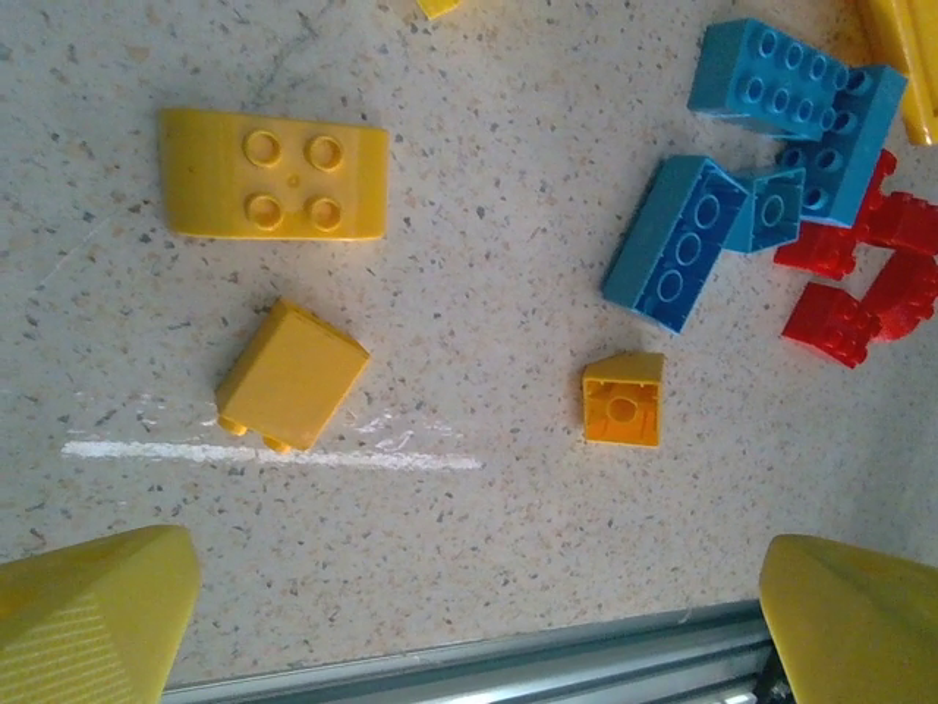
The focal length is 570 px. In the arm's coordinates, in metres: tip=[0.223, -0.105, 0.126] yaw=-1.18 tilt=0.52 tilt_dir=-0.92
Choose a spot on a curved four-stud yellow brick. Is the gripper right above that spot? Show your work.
Curved four-stud yellow brick: pixel (274, 176)
Spot straight below the gripper: (319, 365)
Gap right in the picture ~ -0.008 m
Gap up in the picture ~ 0.057 m
Picture right, in the arm's axes = (cos(yaw), sin(yaw)) = (cos(-1.18), sin(-1.18)) = (0.381, -0.925)
Picture up, in the arm's axes = (-sin(yaw), cos(yaw)) = (0.925, 0.381)
Move = gap right * picture right + gap up * picture up = -0.008 * (0.381, -0.925) + 0.057 * (0.925, 0.381) = (0.050, 0.029) m
New position = tip + move = (0.223, -0.105) + (0.050, 0.029) = (0.273, -0.076) m
Length of the move = sqrt(0.050**2 + 0.029**2) = 0.058 m
Lined up (within 0.02 m)? 0.058 >= 0.02, so no
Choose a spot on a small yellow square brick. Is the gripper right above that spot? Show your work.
Small yellow square brick: pixel (623, 401)
Spot straight below the gripper: (319, 365)
Gap right in the picture ~ 0.123 m
Gap up in the picture ~ -0.037 m
Picture right, in the arm's axes = (cos(yaw), sin(yaw)) = (cos(-1.18), sin(-1.18)) = (0.381, -0.925)
Picture up, in the arm's axes = (-sin(yaw), cos(yaw)) = (0.925, 0.381)
Move = gap right * picture right + gap up * picture up = 0.123 * (0.381, -0.925) + (-0.037) * (0.925, 0.381) = (0.013, -0.128) m
New position = tip + move = (0.223, -0.105) + (0.013, -0.128) = (0.236, -0.233) m
Length of the move = sqrt(0.013**2 + (-0.128)**2) = 0.129 m
Lined up (within 0.02 m)? 0.129 >= 0.02, so no
